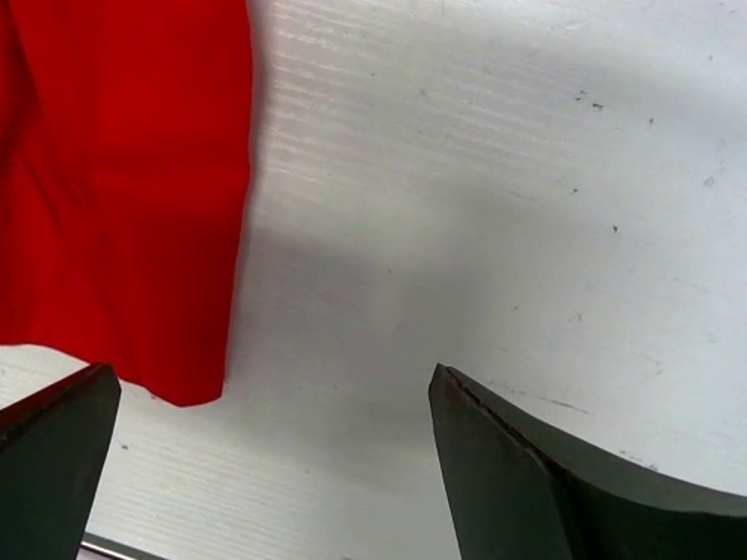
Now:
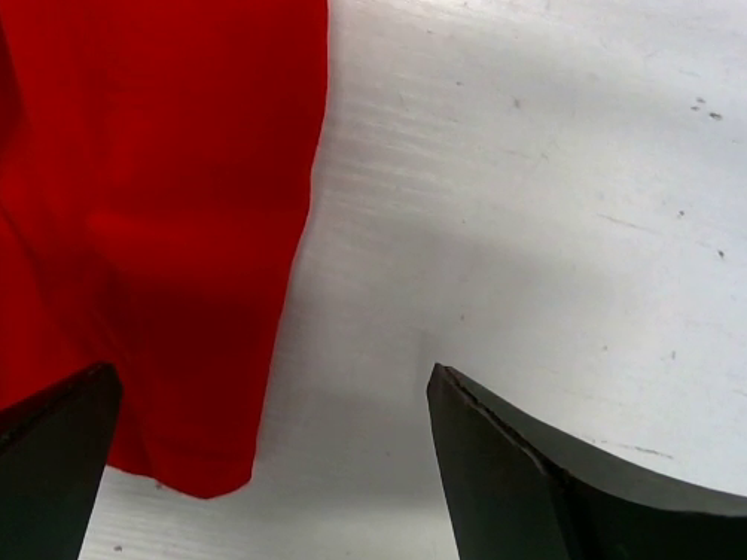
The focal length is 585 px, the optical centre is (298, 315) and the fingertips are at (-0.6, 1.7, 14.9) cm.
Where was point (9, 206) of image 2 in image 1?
[32, 163]
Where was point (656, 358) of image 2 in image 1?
[564, 319]
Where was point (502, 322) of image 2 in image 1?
[424, 278]
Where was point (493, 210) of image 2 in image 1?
[409, 181]
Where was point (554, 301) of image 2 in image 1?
[467, 263]
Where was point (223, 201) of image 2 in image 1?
[186, 163]
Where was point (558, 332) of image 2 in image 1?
[473, 291]
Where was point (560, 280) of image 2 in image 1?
[470, 246]
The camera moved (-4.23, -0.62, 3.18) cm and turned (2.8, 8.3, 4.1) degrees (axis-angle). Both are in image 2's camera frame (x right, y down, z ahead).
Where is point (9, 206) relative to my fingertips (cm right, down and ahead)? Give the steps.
Same point in image 1: (32, 163)
Lens distortion: small
Without the rotation = (32, 163) rotated by (-2.8, -8.3, -4.1) degrees = (-85, 206)
Shift in x = -85 - 9 = -94 px
Pixels from centre = -85 - 298 = -383 px
Depth = (focal length * move right - pixels from centre * move ahead) / shift = (585 * (-4.23) - (-383) * 3.18) / (-94) = (-2474.55 - (-1217.94)) / (-94) = -1256.61 / (-94) = 13.4 cm
Right of the camera = (x - centre x) * depth / focal length = (9 - 298) * 13.4 / 585 = -6.6 cm
Down from the camera = (y - centre y) * depth / focal length = (206 - 315) * 13.4 / 585 = -2.5 cm
From the fingertips = (right, down, depth) - fingertips = (-6.6, -2.5, 13.4) - (-0.6, 1.7, 14.9) = (-6.0, -4.2, -1.5) cm
Is that point where the fingertips would close? no
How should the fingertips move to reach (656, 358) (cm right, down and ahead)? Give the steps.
Same point in image 1: (564, 319)
Lens distortion: small
Without the rotation = (564, 319) rotated by (-2.8, -8.3, -4.1) degrees = (468, 332)
Shift in x = 468 - 656 = -188 px
Pixels from centre = 468 - 298 = 170 px
Depth = (focal length * move right - pixels from centre * move ahead) / shift = (585 * (-4.23) - 170 * 3.18) / (-188) = (-2474.55 - 540.6) / (-188) = -3015.15 / (-188) = 16.0 cm
Right of the camera = (x - centre x) * depth / focal length = (656 - 298) * 16.0 / 585 = 9.8 cm
Down from the camera = (y - centre y) * depth / focal length = (358 - 315) * 16.0 / 585 = 1.2 cm
From the fingertips = (right, down, depth) - fingertips = (9.8, 1.2, 16.0) - (-0.6, 1.7, 14.9) = (10.4, -0.5, 1.1) cm
Is that point where the fingertips would close? no
